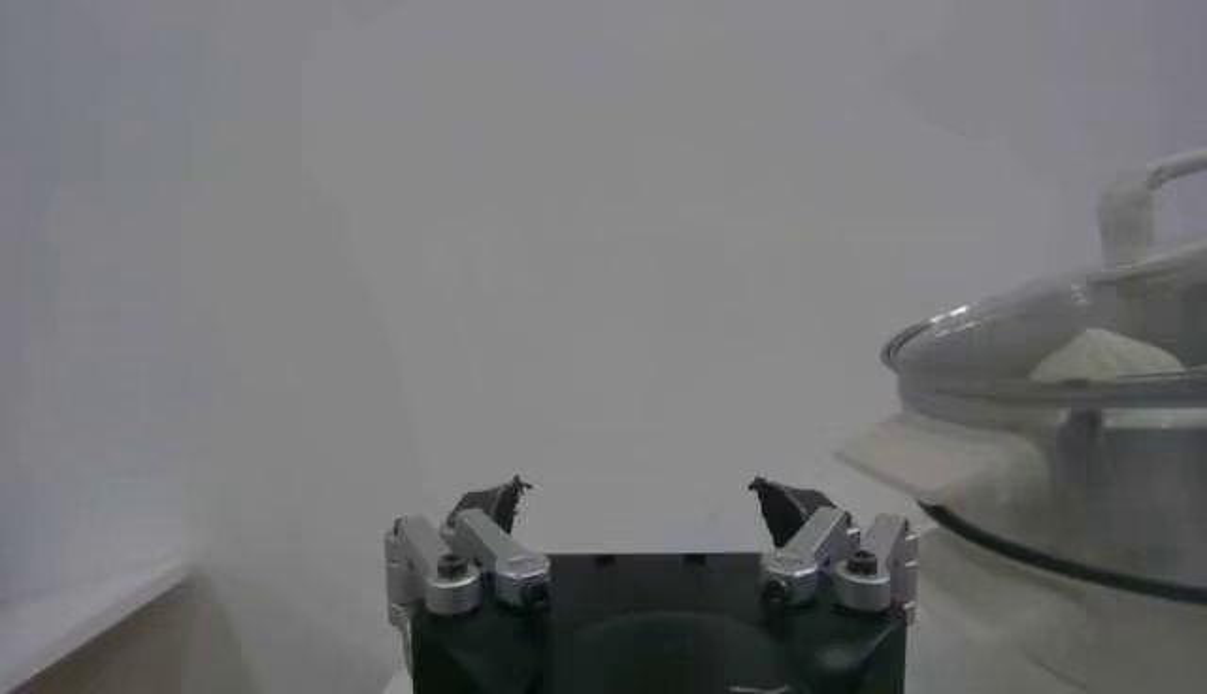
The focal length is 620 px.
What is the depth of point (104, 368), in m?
0.564
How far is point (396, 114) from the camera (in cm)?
52.5
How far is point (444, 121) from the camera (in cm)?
52.7
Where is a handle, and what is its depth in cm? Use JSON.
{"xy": [1124, 202], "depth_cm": 53.6}
